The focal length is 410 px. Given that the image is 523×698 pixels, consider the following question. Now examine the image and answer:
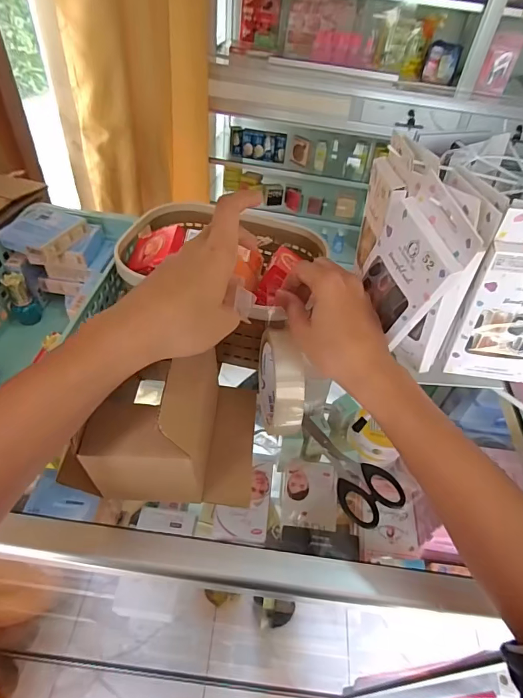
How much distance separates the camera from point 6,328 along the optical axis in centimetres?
46.8

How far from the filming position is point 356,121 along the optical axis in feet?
4.954

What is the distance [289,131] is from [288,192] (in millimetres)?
228

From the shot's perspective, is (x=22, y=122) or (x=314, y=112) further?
(x=314, y=112)

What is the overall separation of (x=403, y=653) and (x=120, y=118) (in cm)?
149.5

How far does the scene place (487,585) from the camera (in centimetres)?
26.3

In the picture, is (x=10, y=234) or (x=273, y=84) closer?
(x=10, y=234)

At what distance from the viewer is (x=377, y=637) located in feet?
3.618

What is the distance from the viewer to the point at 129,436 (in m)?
0.296

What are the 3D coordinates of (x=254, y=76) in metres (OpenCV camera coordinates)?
(-0.024, -0.987, 1.554)

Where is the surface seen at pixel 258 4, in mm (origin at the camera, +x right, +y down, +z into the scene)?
(-10, -1276, 1598)

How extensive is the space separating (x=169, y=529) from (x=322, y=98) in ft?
5.119

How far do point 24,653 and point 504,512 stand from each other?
1.290 metres

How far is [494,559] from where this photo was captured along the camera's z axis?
254mm

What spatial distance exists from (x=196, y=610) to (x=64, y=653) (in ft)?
1.196

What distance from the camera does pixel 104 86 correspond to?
906mm

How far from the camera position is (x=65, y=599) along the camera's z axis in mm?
1110

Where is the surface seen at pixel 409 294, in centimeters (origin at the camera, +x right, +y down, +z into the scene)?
(11.1, -4.0, 31.1)

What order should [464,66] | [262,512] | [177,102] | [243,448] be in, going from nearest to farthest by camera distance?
[243,448] → [262,512] → [177,102] → [464,66]

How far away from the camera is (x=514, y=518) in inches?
9.86

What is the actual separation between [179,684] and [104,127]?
1.397m

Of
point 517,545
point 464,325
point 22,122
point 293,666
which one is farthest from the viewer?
point 293,666

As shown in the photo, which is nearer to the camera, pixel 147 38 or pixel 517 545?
pixel 517 545
